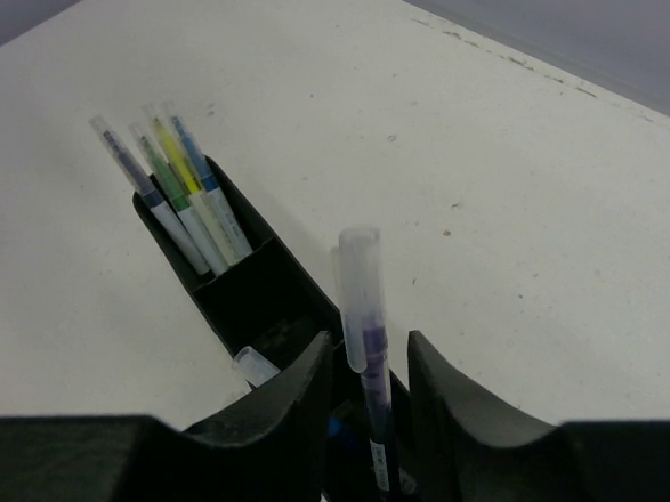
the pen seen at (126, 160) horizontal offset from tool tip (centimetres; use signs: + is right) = -13.4
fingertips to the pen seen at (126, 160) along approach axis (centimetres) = 12.3
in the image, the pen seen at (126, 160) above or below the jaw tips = above
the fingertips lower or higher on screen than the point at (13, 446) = higher
